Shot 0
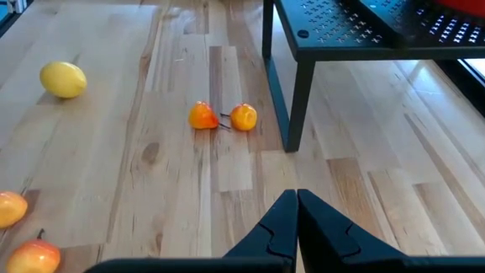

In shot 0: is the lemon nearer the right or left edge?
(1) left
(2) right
1
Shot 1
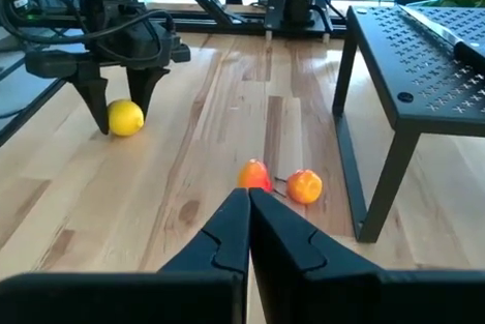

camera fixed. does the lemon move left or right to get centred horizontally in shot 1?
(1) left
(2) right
2
